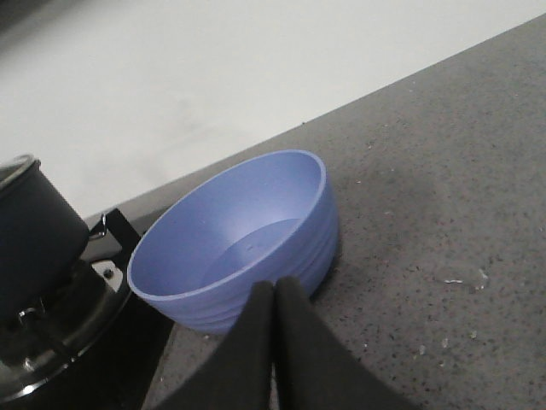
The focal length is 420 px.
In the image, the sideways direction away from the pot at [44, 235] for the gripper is right.
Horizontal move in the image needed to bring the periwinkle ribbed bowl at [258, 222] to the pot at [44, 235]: left.
